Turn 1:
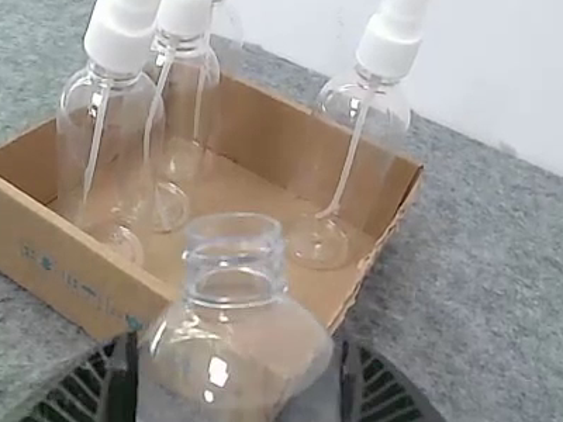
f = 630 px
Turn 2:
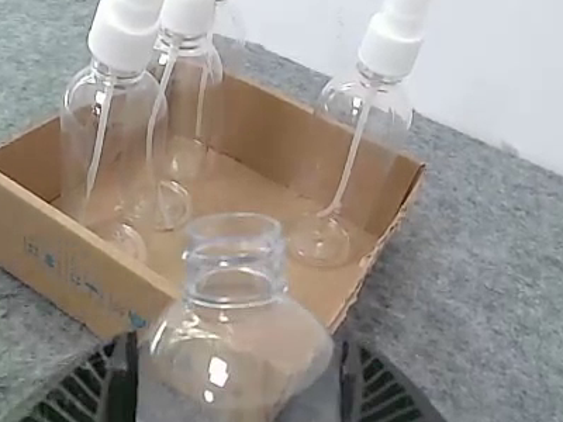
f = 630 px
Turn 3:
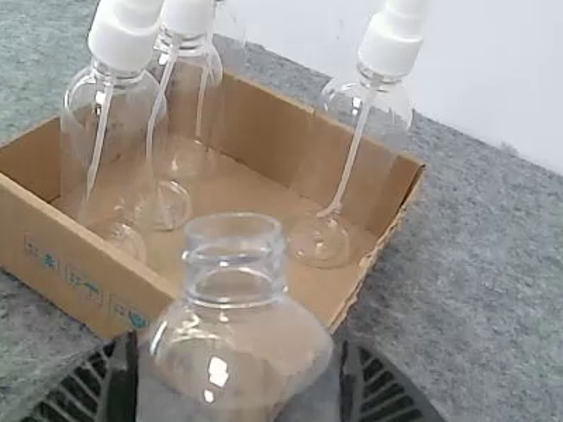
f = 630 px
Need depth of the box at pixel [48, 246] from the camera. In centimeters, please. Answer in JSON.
{"answer_cm": 24.3}
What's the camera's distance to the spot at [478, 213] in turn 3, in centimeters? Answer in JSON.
{"answer_cm": 38.3}
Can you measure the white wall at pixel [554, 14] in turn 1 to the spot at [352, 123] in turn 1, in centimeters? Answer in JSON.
{"answer_cm": 19.5}
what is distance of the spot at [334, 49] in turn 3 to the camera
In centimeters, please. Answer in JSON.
{"answer_cm": 49.4}
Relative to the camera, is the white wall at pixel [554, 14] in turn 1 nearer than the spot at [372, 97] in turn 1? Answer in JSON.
{"answer": false}
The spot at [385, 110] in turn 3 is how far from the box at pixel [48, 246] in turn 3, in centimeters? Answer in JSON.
{"answer_cm": 15.8}
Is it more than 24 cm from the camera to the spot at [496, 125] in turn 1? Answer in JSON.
{"answer": true}
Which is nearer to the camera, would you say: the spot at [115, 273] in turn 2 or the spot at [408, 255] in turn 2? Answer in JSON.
{"answer": "spot at [115, 273] in turn 2"}
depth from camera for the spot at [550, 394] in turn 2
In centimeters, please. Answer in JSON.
{"answer_cm": 28.9}
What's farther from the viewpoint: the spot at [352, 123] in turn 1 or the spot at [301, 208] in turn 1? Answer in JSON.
{"answer": "spot at [301, 208] in turn 1"}
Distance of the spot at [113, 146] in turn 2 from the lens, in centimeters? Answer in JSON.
{"answer_cm": 26.0}
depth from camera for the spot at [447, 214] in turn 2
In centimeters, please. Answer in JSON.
{"answer_cm": 37.2}
